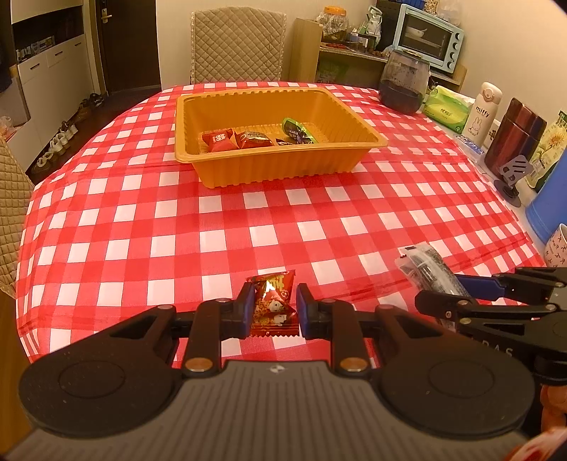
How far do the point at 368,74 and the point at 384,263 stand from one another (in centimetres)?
151.7

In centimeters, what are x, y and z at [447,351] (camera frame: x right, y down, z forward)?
(4.8, 3.6, 5.6)

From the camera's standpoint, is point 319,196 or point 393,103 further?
point 393,103

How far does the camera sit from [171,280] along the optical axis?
24.1 cm

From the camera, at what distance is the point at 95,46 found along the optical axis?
6.255 ft

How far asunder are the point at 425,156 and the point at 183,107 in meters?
0.446

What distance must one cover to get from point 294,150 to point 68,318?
0.306m

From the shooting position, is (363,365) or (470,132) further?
(470,132)

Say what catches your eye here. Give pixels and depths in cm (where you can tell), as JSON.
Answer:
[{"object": "dark red canister", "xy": [516, 136]}, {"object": "orange tray", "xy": [269, 170], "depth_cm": 32.9}, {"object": "small red candy packet", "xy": [274, 305], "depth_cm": 14.4}, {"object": "blue container", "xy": [551, 201]}, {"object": "white bottle", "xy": [483, 109], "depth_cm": 45.9}, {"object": "dark glass jar", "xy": [404, 81]}]

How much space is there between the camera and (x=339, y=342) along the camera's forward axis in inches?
2.79

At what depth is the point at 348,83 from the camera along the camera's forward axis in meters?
1.390

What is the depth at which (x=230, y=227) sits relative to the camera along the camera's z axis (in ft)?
0.957

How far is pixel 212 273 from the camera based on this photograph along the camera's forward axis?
0.251m

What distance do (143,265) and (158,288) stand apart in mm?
34

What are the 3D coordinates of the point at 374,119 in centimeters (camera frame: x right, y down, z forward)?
(22.1, -23.7, 53.6)

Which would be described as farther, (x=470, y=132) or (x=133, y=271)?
(x=470, y=132)

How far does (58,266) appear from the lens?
0.745 feet

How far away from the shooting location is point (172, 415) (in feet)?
0.134
